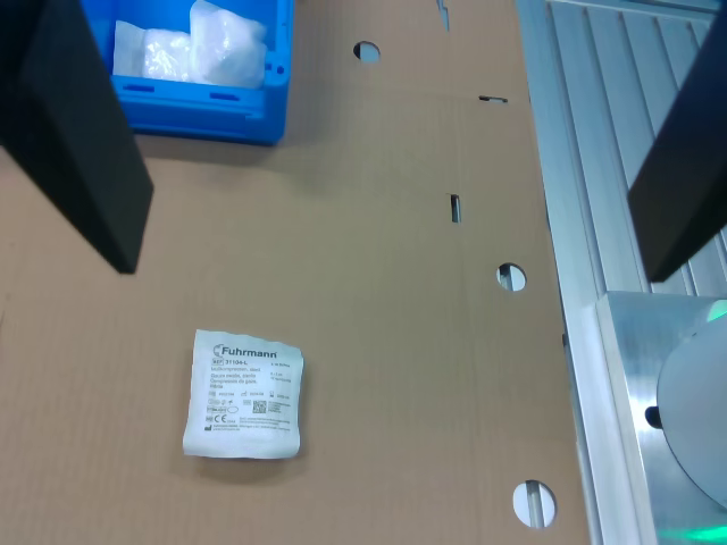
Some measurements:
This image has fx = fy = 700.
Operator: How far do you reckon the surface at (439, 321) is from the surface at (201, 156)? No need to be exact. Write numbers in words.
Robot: Two hundred twenty-nine millimetres.
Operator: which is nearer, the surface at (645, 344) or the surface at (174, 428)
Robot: The surface at (174, 428).
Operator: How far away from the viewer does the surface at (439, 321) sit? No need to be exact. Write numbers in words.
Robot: Five hundred twenty-nine millimetres.
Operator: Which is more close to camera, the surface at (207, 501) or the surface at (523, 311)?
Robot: The surface at (207, 501).
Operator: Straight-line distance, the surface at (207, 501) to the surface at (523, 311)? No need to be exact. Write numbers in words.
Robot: Two hundred sixty-nine millimetres.
